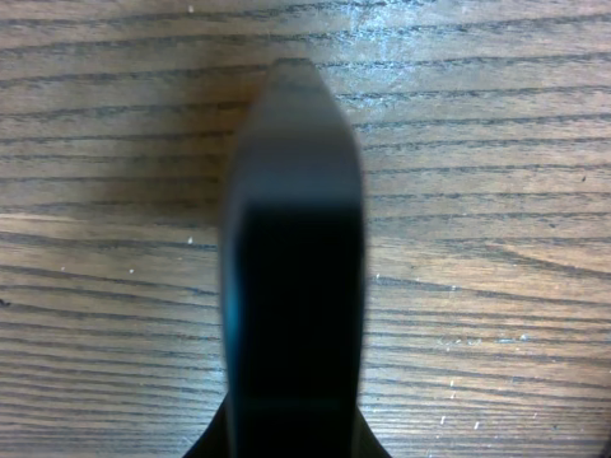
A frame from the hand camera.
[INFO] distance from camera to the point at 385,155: 11.2 cm
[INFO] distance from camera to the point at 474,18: 10.3 cm
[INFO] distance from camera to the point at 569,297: 13.0 cm
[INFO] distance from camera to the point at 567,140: 11.4 cm
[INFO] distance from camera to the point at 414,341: 13.1 cm
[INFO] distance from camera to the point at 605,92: 11.0 cm
